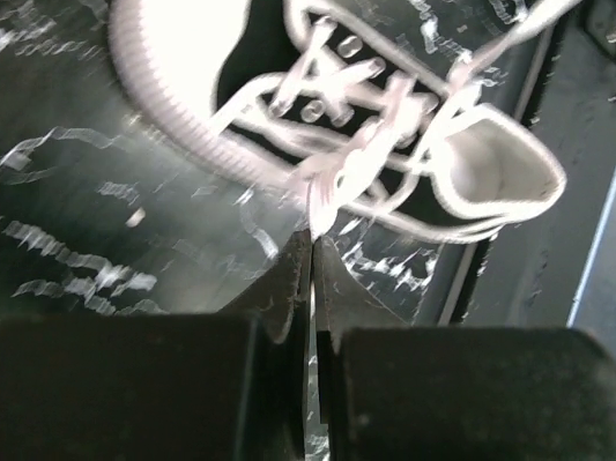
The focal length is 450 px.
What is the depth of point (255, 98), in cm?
20.5
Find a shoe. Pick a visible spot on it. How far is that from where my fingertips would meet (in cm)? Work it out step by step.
Where the fingertips would meet: at (316, 246), depth ≈ 14.9 cm
Shoe: at (262, 76), depth ≈ 20.6 cm
Ahead = object depth − fingertip depth = 20.6 − 14.9 = 5.7 cm
Right of the fingertips ≈ -2.5 cm
Down from the fingertips ≈ -7.0 cm
Total distance = √(ahead² + right² + down²) = √(5.7² + (-2.5)² + (-7.0)²) = 9.4 cm
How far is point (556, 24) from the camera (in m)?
0.375
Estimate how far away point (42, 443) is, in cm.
3.0
